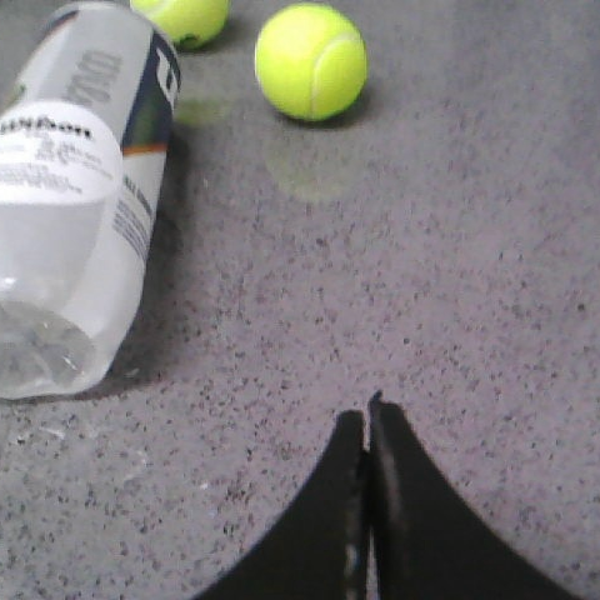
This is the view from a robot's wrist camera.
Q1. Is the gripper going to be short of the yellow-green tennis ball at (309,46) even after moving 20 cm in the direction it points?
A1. yes

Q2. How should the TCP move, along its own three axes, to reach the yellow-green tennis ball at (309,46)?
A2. left by 3.3 cm, up by 7.5 cm, forward by 27.3 cm

